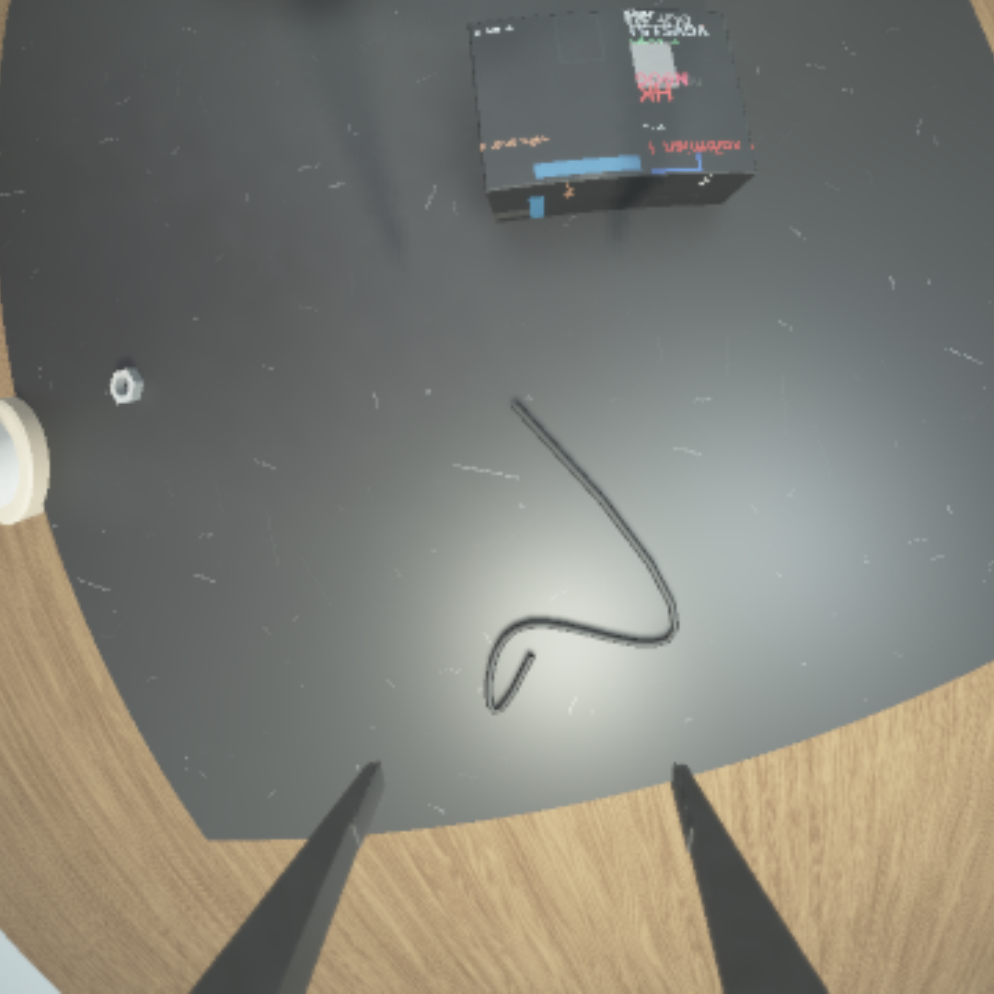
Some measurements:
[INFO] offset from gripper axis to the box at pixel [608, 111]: 0.029 meters right and 0.213 meters up
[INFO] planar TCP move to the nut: 0.262 meters left and 0.103 meters up
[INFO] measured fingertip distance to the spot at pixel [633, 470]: 0.200 meters
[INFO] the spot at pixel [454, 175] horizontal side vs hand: Left
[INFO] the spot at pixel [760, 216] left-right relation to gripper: Right
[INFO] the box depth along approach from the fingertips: 0.132 meters
